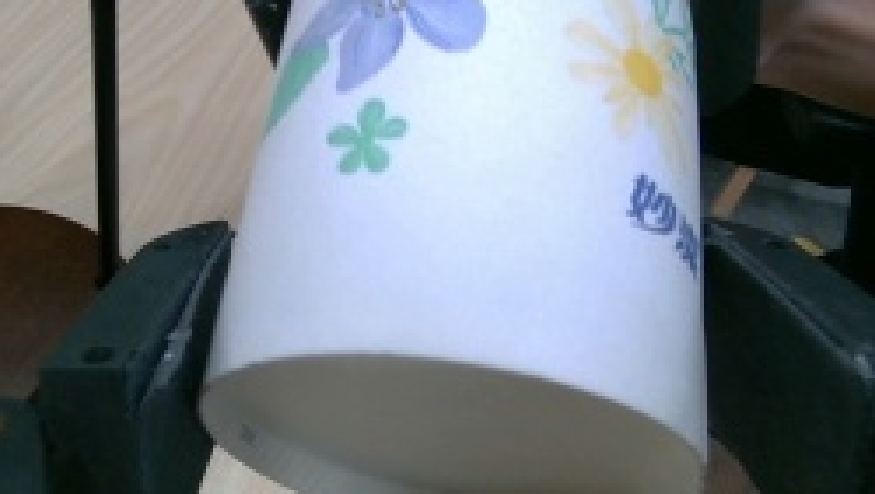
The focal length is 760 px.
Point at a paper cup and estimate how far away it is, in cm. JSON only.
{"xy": [453, 383], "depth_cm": 6.1}
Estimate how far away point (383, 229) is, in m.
0.063
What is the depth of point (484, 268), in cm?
6.0
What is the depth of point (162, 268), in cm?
7.7
